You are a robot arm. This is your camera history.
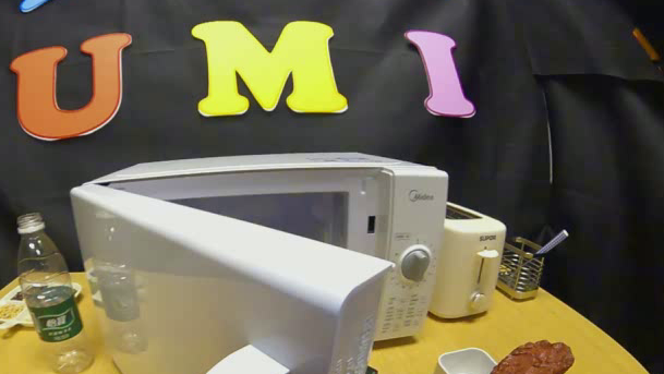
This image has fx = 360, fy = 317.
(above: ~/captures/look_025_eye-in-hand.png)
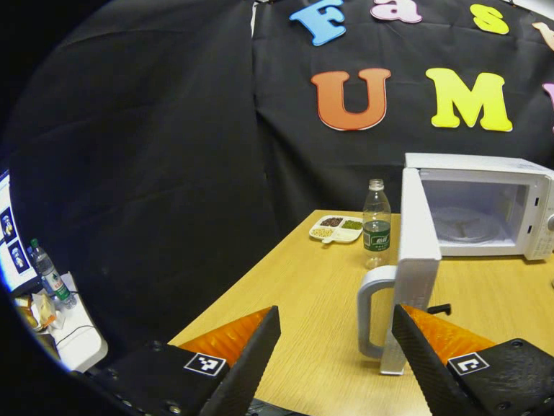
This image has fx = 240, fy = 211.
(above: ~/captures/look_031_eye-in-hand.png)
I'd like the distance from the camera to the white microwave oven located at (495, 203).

40.9 centimetres from the camera.

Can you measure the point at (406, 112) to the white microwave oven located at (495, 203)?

Just about 47.6 centimetres.

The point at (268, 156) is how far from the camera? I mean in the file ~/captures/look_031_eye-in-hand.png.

It's 90.1 centimetres away.

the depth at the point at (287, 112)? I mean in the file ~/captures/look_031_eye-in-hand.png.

I'd say 82.6 centimetres.

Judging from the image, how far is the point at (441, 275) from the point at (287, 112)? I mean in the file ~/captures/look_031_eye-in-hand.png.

About 80.1 centimetres.

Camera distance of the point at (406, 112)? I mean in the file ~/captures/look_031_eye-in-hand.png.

The camera is 66.1 centimetres from the point at (406, 112).

